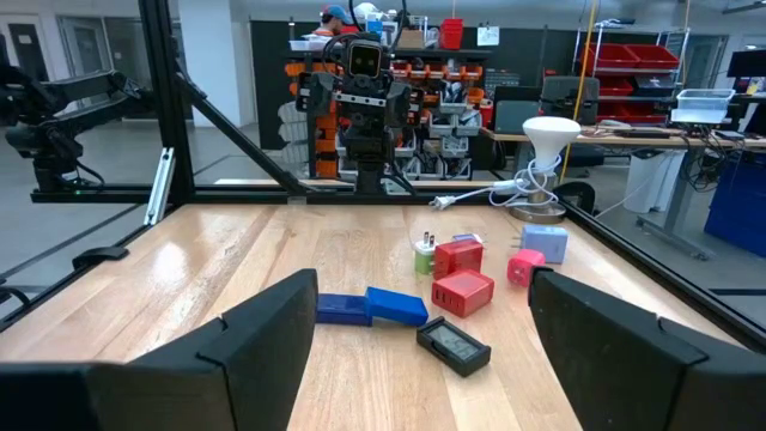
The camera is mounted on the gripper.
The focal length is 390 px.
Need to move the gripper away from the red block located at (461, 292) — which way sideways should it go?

left

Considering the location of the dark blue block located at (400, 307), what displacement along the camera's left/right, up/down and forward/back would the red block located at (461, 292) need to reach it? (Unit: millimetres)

left 65mm, down 10mm, back 23mm

